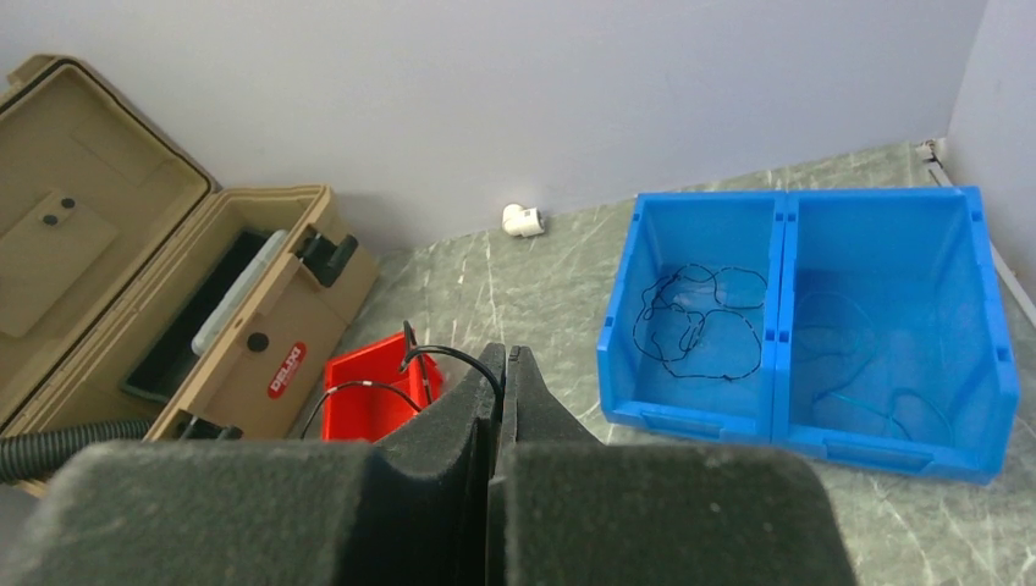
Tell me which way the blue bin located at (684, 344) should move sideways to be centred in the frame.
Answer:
Left
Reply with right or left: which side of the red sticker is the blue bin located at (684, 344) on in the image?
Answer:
Right
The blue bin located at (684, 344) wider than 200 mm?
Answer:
No
